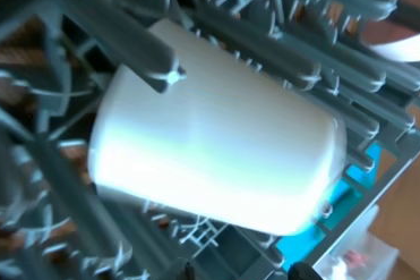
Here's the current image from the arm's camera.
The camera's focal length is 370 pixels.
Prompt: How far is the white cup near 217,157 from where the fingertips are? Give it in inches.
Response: Close to 2.0 in.

